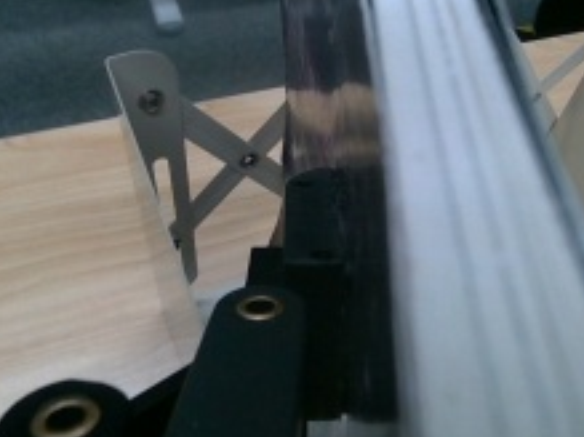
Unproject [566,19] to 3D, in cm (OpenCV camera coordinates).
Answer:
(69.3, -50.1, 142.1)

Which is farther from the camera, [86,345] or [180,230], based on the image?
[86,345]

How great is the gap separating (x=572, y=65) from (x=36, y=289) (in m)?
0.311

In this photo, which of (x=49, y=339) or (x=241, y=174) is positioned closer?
(x=241, y=174)

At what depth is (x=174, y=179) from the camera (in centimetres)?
24.7

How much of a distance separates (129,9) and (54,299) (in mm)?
1390

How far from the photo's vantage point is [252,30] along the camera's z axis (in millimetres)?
1520

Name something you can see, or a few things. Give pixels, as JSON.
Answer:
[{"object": "book", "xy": [452, 214]}]

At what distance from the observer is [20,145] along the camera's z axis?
0.385m

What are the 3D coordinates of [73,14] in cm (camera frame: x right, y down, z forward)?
(-57.9, -54.1, 150.4)

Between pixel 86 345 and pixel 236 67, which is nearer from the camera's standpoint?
pixel 86 345

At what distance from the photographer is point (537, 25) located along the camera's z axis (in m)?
1.509

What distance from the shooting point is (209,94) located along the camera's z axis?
4.458 ft

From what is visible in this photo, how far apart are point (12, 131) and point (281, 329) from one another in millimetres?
1332

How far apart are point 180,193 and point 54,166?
6.40 inches

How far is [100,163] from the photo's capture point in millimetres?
381

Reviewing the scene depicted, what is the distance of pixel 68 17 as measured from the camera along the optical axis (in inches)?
58.74

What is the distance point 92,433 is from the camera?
0.210ft
